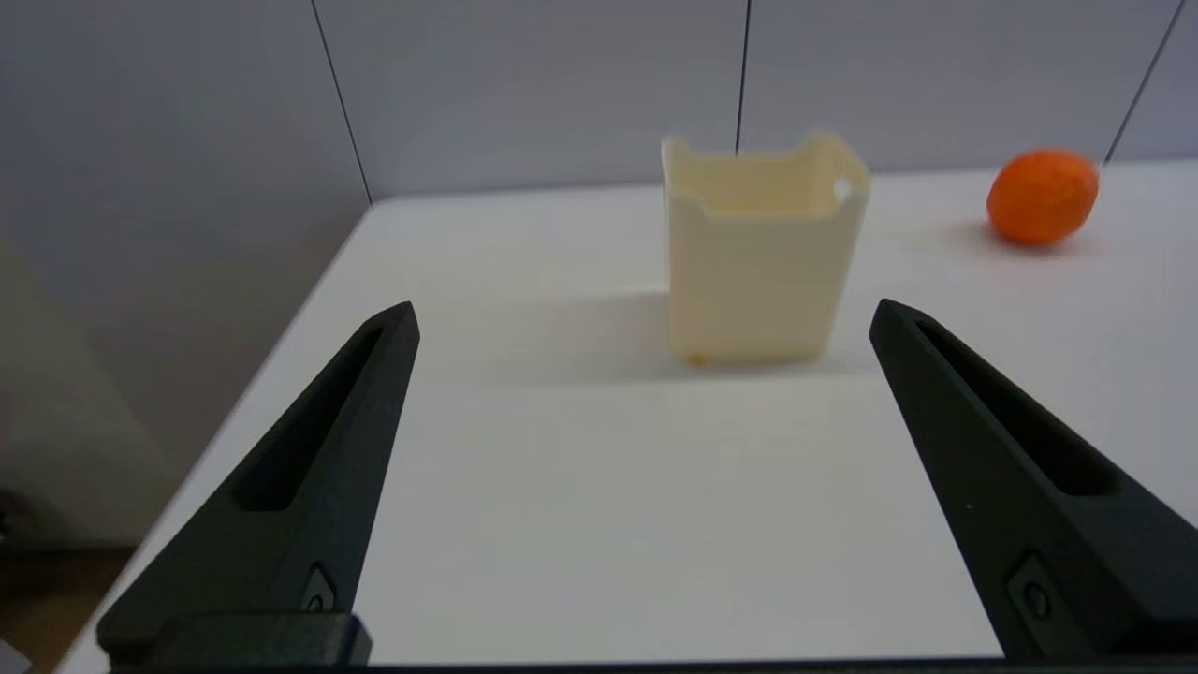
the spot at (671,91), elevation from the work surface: 9.6 cm
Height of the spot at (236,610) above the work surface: 20.8 cm
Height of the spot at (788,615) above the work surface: 0.0 cm
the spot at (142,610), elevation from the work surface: 20.8 cm
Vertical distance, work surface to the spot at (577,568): 0.0 cm
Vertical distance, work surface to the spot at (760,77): 10.5 cm
